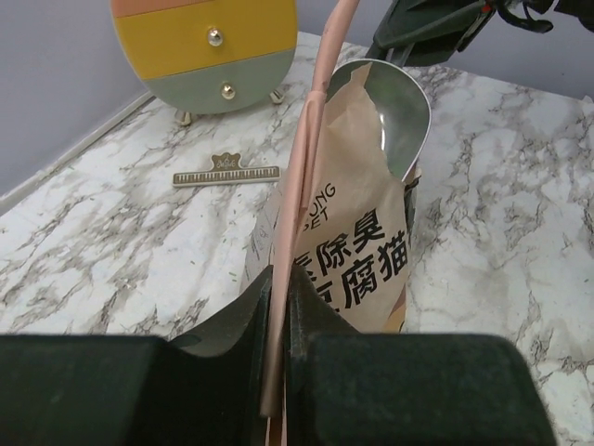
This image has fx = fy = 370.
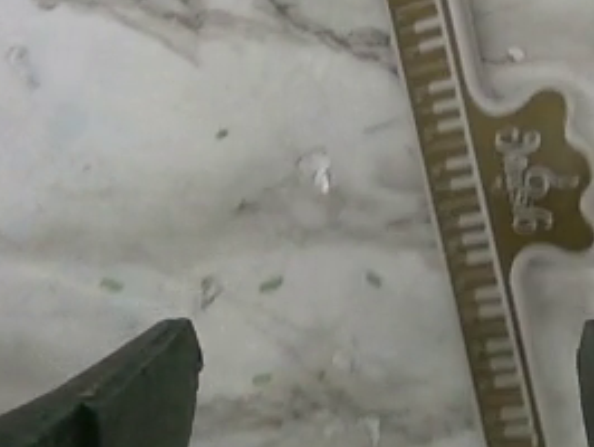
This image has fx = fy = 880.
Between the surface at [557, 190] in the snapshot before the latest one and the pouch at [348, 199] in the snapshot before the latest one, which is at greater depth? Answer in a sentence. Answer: When the surface at [557, 190] in the snapshot before the latest one and the pouch at [348, 199] in the snapshot before the latest one are compared by camera distance, the farther is the surface at [557, 190] in the snapshot before the latest one.
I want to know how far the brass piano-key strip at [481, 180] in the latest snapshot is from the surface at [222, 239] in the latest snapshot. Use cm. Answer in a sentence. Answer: The direct distance between the brass piano-key strip at [481, 180] in the latest snapshot and the surface at [222, 239] in the latest snapshot works out to 7.3cm.
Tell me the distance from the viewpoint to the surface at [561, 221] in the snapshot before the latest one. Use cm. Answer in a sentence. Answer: The estimated depth of the surface at [561, 221] in the snapshot before the latest one from the camera is 42.8cm.
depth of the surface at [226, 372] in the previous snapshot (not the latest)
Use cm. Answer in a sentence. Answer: The depth of the surface at [226, 372] in the previous snapshot (not the latest) is 5.6cm.
